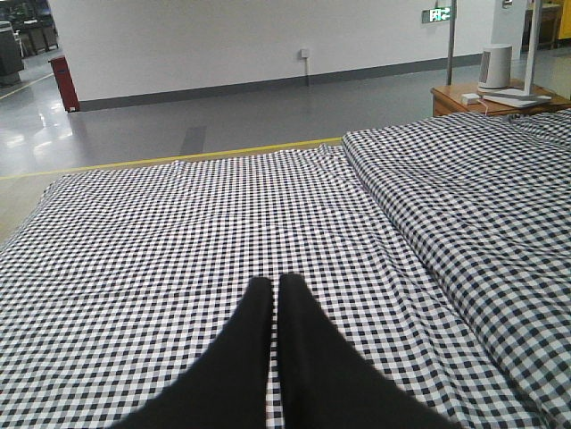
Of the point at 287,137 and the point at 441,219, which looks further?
the point at 287,137

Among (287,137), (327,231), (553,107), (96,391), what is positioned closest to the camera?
(96,391)

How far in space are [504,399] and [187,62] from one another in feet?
14.53

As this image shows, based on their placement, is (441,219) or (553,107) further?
(553,107)

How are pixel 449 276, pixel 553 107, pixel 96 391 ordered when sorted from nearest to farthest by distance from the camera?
pixel 96 391
pixel 449 276
pixel 553 107

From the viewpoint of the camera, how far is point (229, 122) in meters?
3.78

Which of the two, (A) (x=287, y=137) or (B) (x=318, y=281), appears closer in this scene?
(B) (x=318, y=281)

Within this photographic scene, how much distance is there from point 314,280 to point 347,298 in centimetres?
8.4

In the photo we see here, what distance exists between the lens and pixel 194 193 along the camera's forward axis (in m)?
1.30

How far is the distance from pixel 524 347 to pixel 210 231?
27.54 inches

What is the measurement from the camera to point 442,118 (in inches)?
56.01

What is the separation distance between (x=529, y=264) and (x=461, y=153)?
516 mm

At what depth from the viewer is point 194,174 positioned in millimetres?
1425

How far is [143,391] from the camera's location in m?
0.67

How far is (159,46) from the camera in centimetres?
443.8

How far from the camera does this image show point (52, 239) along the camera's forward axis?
3.753ft

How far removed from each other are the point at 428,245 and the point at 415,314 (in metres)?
0.16

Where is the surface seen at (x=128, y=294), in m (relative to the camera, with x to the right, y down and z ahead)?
(-0.291, 0.197, 0.886)

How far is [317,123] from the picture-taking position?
11.440 feet

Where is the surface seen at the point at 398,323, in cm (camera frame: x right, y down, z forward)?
(20.3, 20.9, 73.0)

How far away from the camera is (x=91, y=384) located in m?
0.69

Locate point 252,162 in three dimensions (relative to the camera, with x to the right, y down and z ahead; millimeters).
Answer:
(-76, -111, 1467)

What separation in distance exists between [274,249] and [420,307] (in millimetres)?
340
